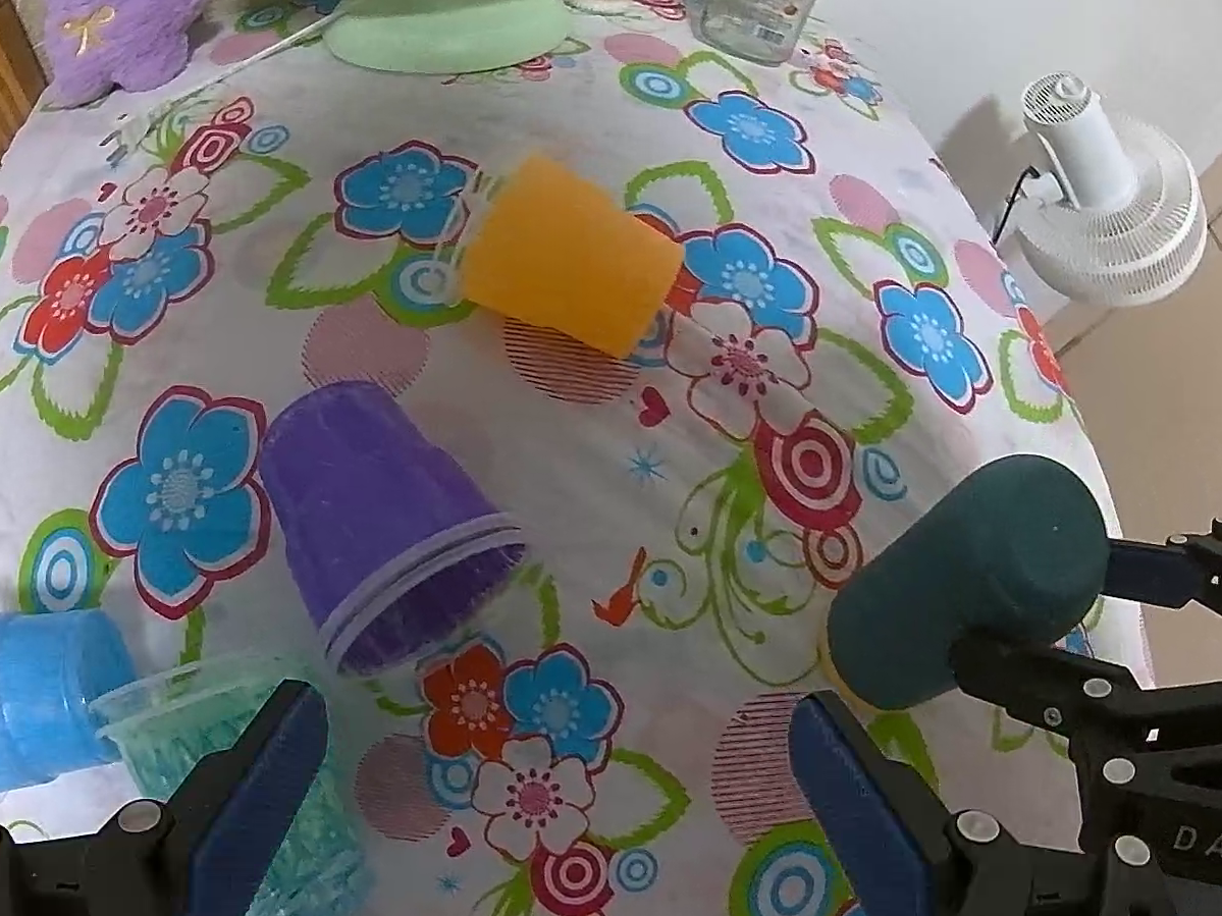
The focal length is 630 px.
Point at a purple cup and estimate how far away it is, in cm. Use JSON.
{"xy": [385, 519], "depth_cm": 15.5}
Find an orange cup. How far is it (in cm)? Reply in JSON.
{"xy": [569, 254], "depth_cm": 20.4}
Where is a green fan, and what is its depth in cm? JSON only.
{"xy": [436, 19], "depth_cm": 30.8}
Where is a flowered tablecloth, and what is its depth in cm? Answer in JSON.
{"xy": [650, 824], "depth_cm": 19.7}
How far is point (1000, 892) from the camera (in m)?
0.05
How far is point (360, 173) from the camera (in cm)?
27.9
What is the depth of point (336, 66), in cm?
31.3
